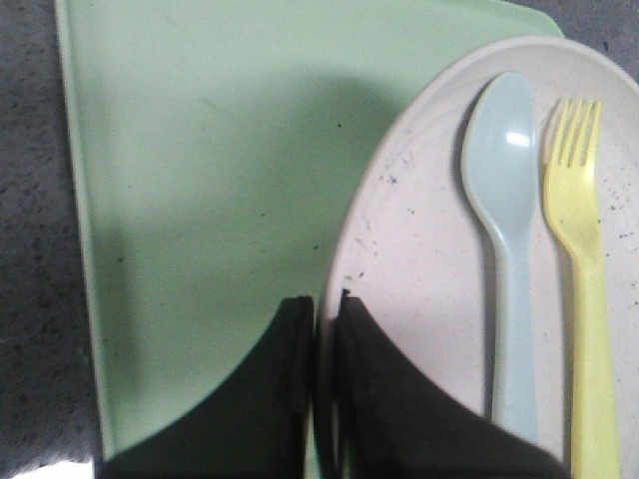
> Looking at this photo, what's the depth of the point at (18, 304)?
0.171 metres or so.
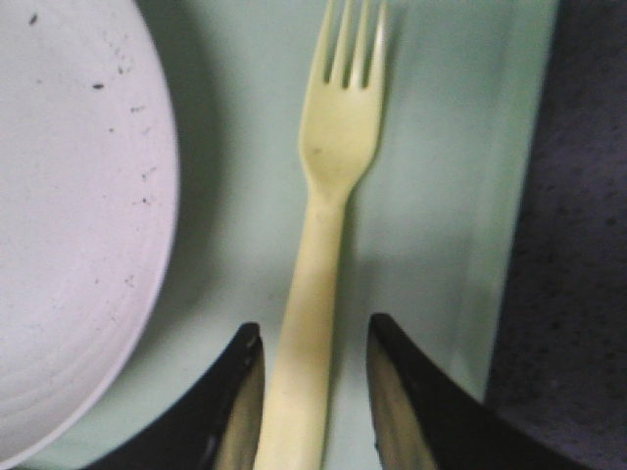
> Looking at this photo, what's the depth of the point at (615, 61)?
0.144 metres or so.
